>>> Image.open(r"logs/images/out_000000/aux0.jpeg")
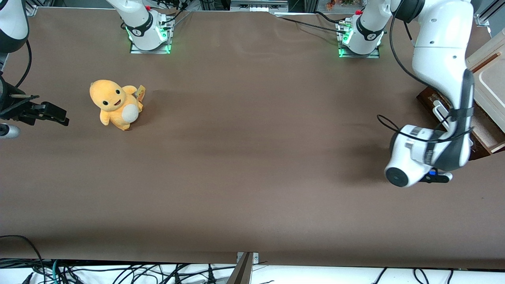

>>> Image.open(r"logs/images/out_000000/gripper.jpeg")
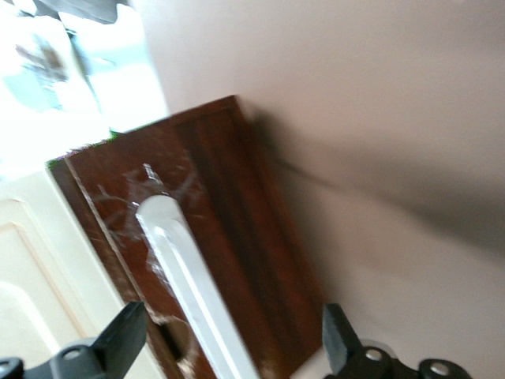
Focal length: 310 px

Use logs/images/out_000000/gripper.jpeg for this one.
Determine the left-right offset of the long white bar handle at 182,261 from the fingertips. 2.2 inches to the left
